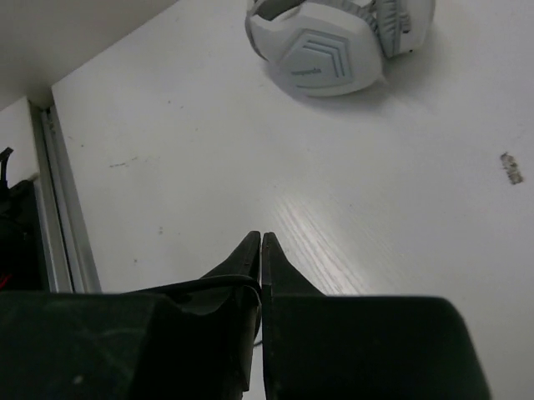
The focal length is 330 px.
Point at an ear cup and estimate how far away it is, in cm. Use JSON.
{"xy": [388, 24], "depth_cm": 28.6}
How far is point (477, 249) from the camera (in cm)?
25.5
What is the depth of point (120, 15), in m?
0.532
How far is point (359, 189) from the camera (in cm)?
30.7
